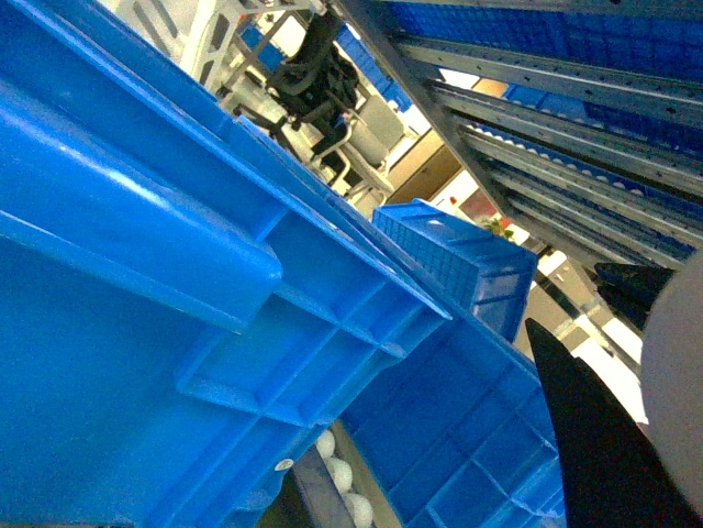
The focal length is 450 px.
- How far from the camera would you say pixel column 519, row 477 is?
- About 33.9 cm.
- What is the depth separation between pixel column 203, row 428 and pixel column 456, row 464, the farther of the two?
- About 21.1 cm.
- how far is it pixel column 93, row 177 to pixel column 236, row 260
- About 3.5 cm.
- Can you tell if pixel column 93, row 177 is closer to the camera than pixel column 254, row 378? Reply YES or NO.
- YES.
